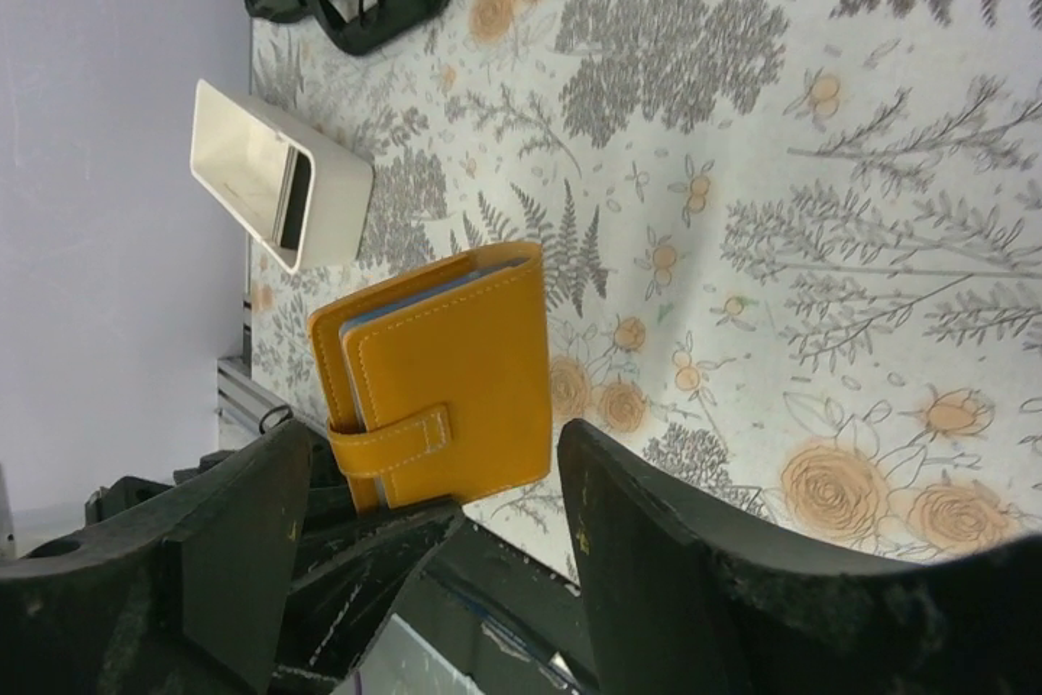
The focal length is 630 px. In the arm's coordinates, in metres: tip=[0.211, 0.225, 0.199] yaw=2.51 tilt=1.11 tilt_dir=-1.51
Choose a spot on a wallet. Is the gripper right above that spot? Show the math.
Wallet: at (429, 343)
Where the gripper would land: (797, 363)
Gap right in the picture: about -0.043 m
Gap up in the picture: about 0.017 m
Picture right, in the arm's axes = (cos(yaw), sin(yaw)) = (cos(2.51), sin(2.51)) = (-0.807, 0.590)
Picture up, in the arm's axes = (-sin(yaw), cos(yaw)) = (-0.590, -0.807)
Move = gap right * picture right + gap up * picture up = -0.043 * (-0.807, 0.590) + 0.017 * (-0.590, -0.807) = (0.025, -0.039) m
New position = tip + move = (0.211, 0.225) + (0.025, -0.039) = (0.236, 0.186) m
Distance to move = sqrt(0.025^2 + (-0.039)^2) = 0.046 m
Lined up (within 0.02 m)? 0.046 >= 0.02, so no
